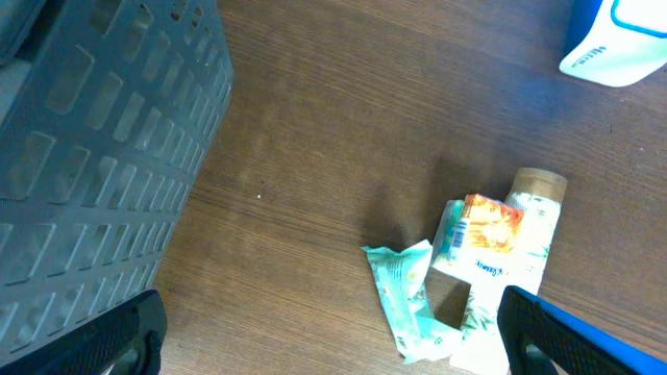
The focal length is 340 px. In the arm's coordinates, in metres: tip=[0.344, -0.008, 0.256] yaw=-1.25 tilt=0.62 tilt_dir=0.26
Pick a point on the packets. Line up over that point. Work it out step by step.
Packets: at (470, 272)
Spot straight below the gripper: (321, 260)
Offset right in the image: about 0.139 m
Offset up in the image: about -0.008 m
Image right, in the arm's axes = (cos(yaw), sin(yaw)) = (cos(-1.25), sin(-1.25)) = (0.315, -0.949)
Image up, in the arm's axes = (-sin(yaw), cos(yaw)) = (0.949, 0.315)
Move = offset right * image right + offset up * image up = 0.139 * (0.315, -0.949) + (-0.008) * (0.949, 0.315) = (0.036, -0.134) m
Goal = tip + move = (0.344, -0.008) + (0.036, -0.134) = (0.380, -0.142) m
Length of the move = sqrt(0.036^2 + (-0.134)^2) = 0.139 m
Lined up before moving (within 0.02 m)? 0.139 >= 0.02, so no
